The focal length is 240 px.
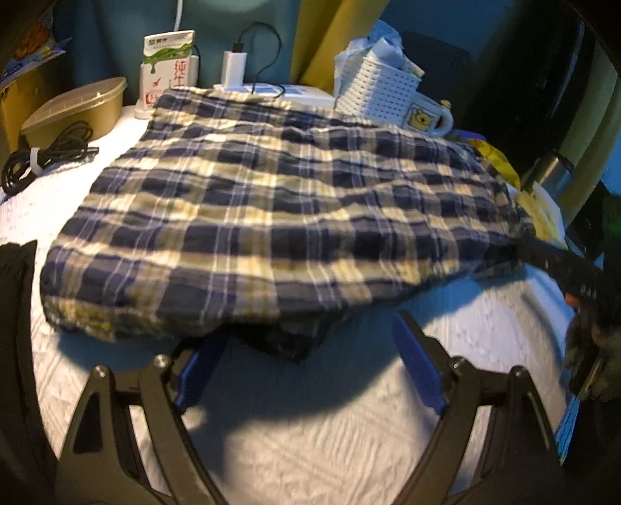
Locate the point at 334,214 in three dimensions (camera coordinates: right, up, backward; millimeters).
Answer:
(16, 23, -149)

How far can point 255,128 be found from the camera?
0.673 ft

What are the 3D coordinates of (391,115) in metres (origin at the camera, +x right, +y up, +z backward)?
(0.131, 0.216, -0.316)

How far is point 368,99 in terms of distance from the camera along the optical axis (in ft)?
0.939

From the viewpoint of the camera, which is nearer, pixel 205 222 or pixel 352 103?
pixel 205 222

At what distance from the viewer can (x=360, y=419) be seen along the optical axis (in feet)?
0.368

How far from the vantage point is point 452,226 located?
0.168 meters

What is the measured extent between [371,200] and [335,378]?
0.125 m

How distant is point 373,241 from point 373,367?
0.080 meters

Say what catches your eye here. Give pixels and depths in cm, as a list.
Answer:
- pants (280, 202): 15.0 cm
- white cloth (311, 435): 10.1 cm

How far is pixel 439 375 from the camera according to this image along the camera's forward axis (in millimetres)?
68

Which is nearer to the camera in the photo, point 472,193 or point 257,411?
point 257,411

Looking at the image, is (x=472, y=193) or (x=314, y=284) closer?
(x=314, y=284)

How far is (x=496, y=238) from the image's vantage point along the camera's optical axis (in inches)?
6.81

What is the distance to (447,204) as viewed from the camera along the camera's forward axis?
7.06 inches

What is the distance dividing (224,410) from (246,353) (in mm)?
35

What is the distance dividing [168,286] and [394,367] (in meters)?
0.141

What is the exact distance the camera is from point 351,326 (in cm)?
14.6
